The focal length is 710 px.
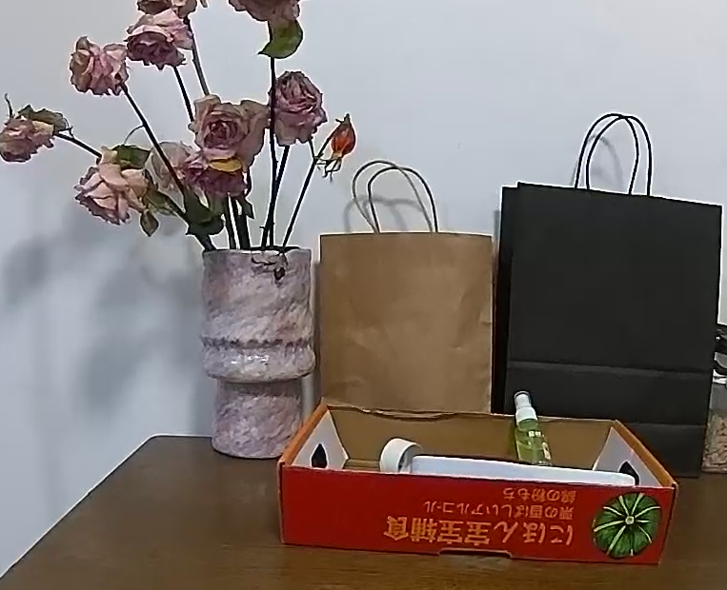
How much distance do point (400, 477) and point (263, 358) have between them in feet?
0.927

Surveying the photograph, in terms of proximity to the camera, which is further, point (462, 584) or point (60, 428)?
point (60, 428)

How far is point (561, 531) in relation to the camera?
1.765 feet

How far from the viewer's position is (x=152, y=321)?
91.5 centimetres

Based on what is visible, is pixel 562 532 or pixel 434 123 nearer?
pixel 562 532

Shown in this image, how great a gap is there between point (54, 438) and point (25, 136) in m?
0.442

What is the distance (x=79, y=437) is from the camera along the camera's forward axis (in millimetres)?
930

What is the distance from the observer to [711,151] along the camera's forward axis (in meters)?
0.865

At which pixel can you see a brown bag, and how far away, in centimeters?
(404, 317), 83.3 centimeters

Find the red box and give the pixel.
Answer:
(474, 521)

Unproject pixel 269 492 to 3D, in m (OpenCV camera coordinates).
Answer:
(-0.095, 0.196, 0.688)

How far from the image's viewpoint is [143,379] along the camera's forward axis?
920mm

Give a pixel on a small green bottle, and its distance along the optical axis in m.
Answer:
[532, 431], 0.718 m

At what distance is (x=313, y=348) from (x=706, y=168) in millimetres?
570

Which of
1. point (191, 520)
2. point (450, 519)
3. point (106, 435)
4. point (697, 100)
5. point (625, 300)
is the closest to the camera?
point (450, 519)

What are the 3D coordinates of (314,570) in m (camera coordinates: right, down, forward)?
(-0.038, 0.212, 0.519)

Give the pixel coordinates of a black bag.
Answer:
(608,323)

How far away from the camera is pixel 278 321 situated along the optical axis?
78.5 cm

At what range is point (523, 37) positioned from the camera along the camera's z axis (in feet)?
2.838

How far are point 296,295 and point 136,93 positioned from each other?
0.363 meters

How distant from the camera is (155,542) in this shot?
561 mm
